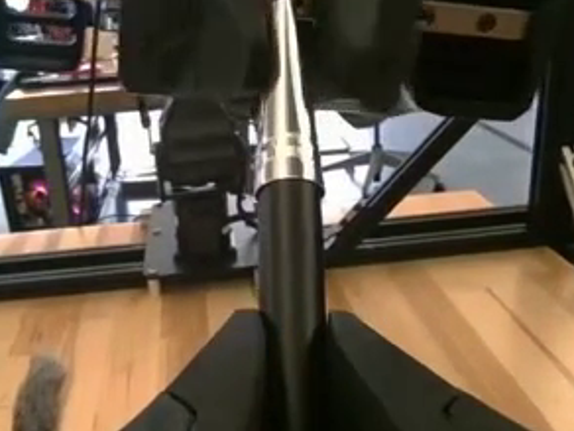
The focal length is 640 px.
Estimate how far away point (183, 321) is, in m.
0.58
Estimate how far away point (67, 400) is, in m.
0.48
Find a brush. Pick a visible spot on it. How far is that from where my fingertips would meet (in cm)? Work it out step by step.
Where the fingertips would meet: at (297, 344), depth ≈ 11.0 cm
Brush: at (40, 396), depth ≈ 26.9 cm
Ahead = object depth − fingertip depth = 26.9 − 11.0 = 15.9 cm
Right of the fingertips ≈ -9.4 cm
Down from the fingertips ≈ 5.0 cm
Straight-line distance = √(ahead² + right² + down²) = √(15.9² + (-9.4)² + 5.0²) = 19.1 cm
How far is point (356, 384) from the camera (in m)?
0.08
